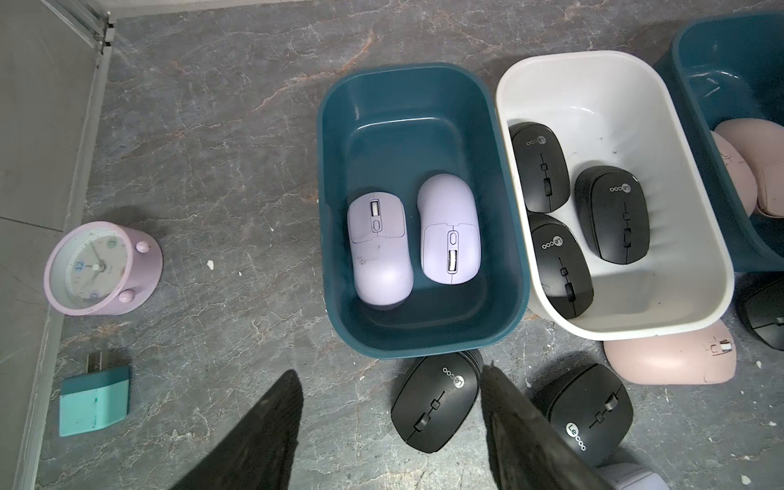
In a horizontally flipped print of this photo, which half, right or left, should you tell a friend to check for the round lilac clock?
Answer:
right
If I nudge the round lilac clock away from the black mouse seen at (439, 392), which way does it travel in the photo, right or left?
Answer:
left
